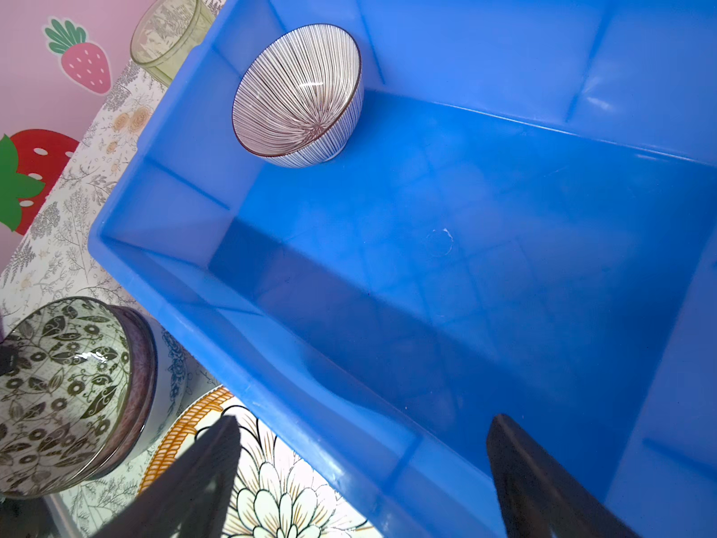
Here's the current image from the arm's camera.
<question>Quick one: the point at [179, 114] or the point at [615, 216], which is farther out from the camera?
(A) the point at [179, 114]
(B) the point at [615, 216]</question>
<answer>A</answer>
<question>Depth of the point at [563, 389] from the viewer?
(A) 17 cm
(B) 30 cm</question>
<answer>A</answer>
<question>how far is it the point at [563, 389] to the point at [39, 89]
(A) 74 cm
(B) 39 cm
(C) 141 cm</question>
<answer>A</answer>
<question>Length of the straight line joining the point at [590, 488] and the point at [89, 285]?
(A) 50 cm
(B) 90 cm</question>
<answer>A</answer>
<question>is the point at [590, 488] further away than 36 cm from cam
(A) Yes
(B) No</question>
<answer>B</answer>
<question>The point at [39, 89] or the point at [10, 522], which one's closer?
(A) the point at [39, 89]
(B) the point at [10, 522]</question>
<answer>B</answer>
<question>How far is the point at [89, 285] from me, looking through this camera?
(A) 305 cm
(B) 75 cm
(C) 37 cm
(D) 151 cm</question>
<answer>C</answer>
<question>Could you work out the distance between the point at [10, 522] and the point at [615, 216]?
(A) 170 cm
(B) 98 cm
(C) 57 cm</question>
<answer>C</answer>
